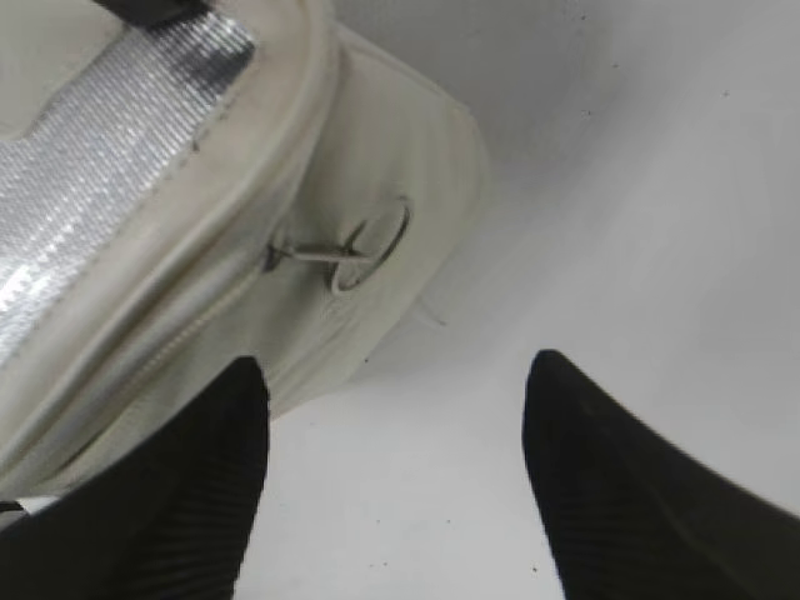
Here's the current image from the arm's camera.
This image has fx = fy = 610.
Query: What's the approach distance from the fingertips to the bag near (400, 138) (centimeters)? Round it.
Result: That'd be 5 centimeters.
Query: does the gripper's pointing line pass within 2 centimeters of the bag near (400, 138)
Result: No
